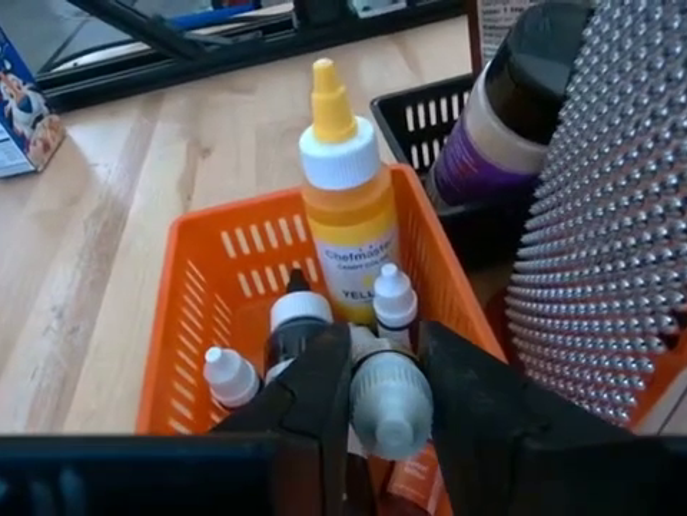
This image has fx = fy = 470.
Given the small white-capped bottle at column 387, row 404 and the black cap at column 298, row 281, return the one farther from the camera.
The black cap.
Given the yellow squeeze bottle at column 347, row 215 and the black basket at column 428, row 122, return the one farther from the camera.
The black basket.
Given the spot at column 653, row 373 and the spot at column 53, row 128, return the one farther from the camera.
The spot at column 53, row 128.
